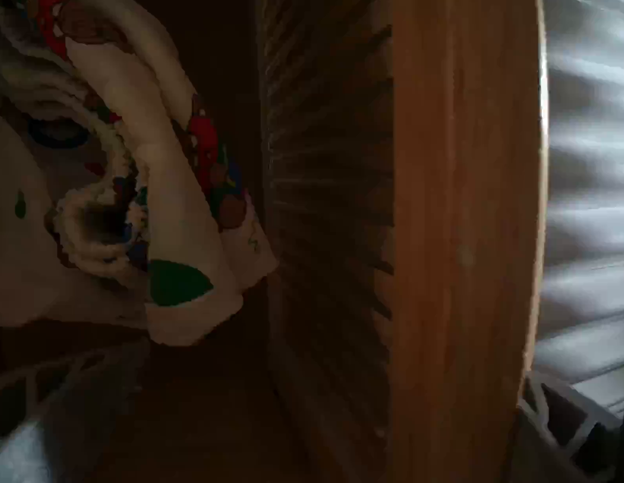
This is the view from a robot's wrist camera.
How far is pixel 554,124 from where the picture was taken? Measure in m. Answer: 1.141
Quick one: depth of pixel 473,266? Measure in m. Answer: 0.069
Is pixel 69,223 farther from the camera than pixel 404,373, or is it the other way around? Answer: pixel 69,223
Range to pixel 31,152? Measure in m. Answer: 0.119
